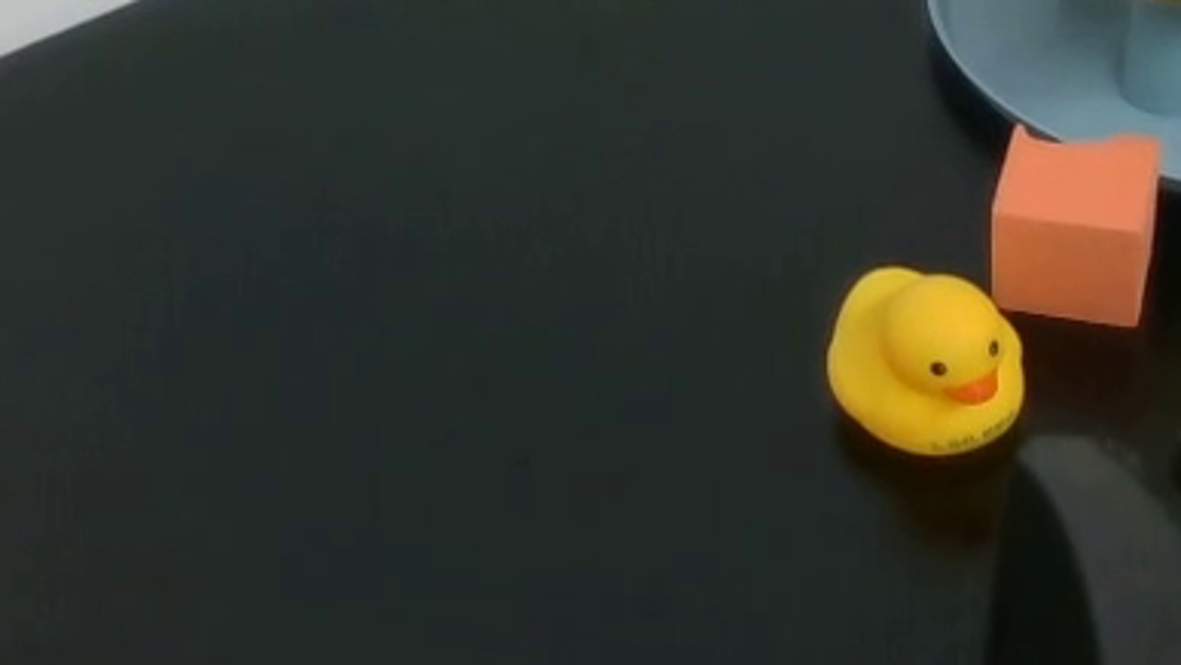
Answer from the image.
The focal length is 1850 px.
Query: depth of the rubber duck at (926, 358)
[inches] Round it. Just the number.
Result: 17
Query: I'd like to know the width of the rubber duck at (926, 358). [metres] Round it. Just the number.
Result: 0.05
